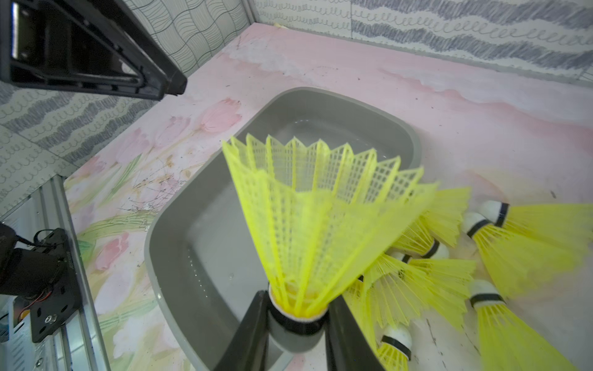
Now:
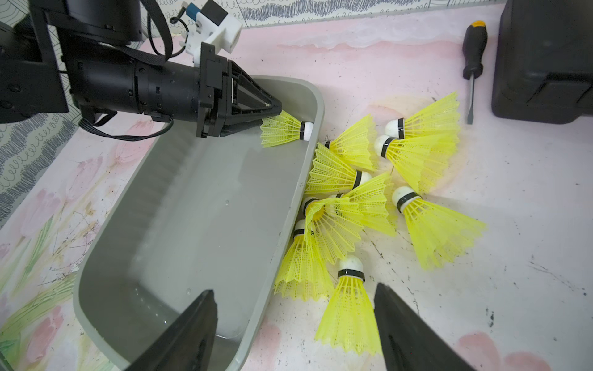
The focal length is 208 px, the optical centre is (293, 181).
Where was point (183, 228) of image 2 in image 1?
[241, 214]
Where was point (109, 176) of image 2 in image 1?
[191, 138]
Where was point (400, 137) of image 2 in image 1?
[498, 225]
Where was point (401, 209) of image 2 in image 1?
[475, 305]
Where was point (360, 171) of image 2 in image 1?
[438, 241]
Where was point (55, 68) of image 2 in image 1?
moved
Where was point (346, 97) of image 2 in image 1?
[441, 151]
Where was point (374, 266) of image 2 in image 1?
[423, 348]
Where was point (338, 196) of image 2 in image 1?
[406, 258]
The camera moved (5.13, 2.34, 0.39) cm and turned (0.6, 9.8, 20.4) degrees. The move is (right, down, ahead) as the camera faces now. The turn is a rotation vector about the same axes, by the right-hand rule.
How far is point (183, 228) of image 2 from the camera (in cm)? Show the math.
Same point in image 1: (241, 214)
Lens distortion: small
Corrected for the turn = (241, 214) rotated by (-0.6, -9.8, -20.4) degrees = (218, 242)
Disparity in x = 218 − 183 = 35 px
Pixels from centre = 218 − 293 = -75 px
Depth = (focal length × move right − pixels from centre × move ahead) / disparity = (208 × 5.13 − (-75) × 0.39) / 35 = (1067.04 − (-29.25)) / 35 = 1096.29 / 35 = 31.3 cm
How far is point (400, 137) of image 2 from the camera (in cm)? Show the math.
Same point in image 1: (498, 225)
Lens distortion: small
Corrected for the turn = (498, 225) rotated by (-0.6, -9.8, -20.4) degrees = (440, 163)
Disparity in x = 440 − 400 = 40 px
Pixels from centre = 440 − 293 = 147 px
Depth = (focal length × move right − pixels from centre × move ahead) / disparity = (208 × 5.13 − 147 × 0.39) / 40 = (1067.04 − 57.33) / 40 = 1009.71 / 40 = 25.2 cm
